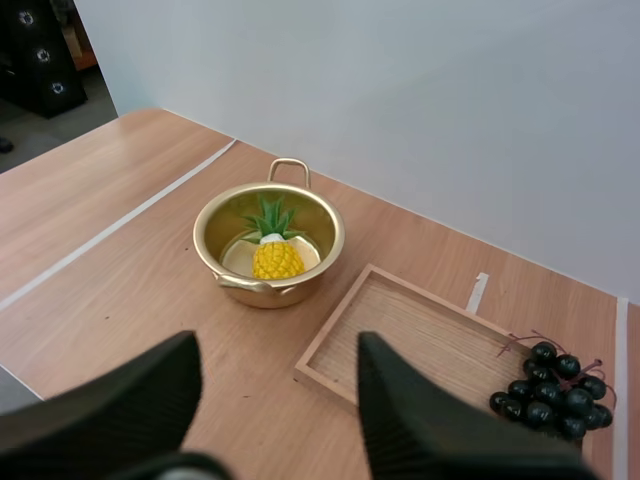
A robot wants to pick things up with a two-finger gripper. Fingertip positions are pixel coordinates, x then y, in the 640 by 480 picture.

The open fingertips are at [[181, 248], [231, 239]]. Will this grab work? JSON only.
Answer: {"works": true}

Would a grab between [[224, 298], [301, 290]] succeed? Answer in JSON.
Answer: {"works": false, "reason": "finger_hits_object"}

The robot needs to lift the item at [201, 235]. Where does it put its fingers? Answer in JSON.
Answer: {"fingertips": [[203, 284], [234, 266]]}

